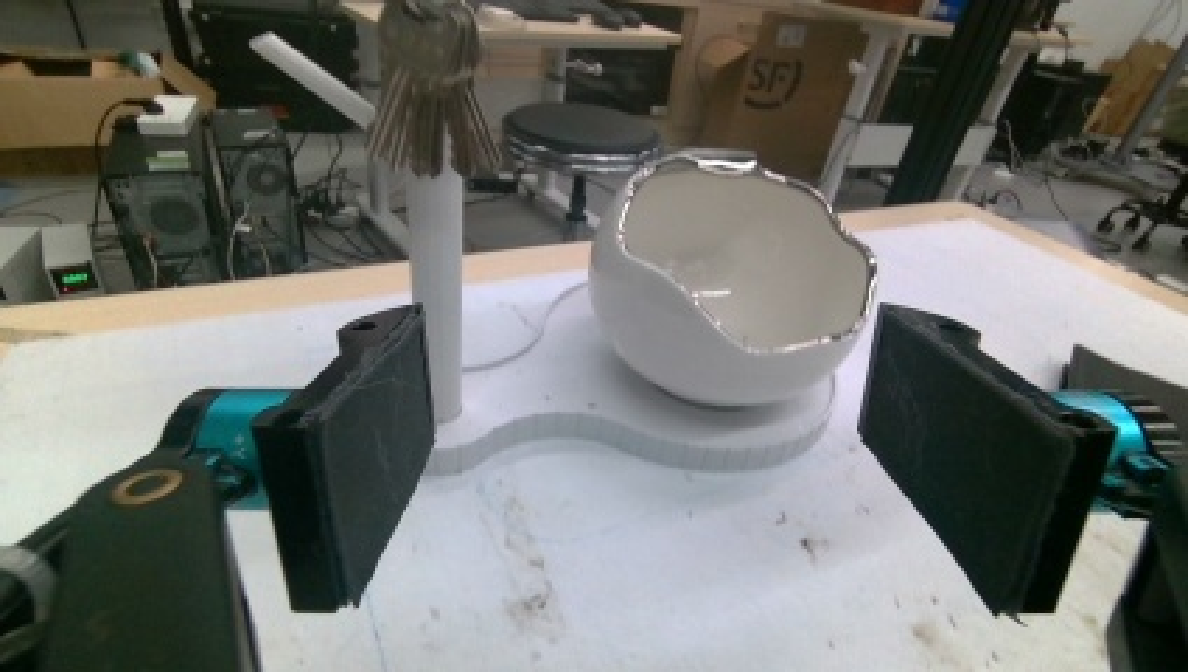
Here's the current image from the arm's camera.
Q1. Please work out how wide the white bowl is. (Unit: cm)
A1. 12.1 cm.

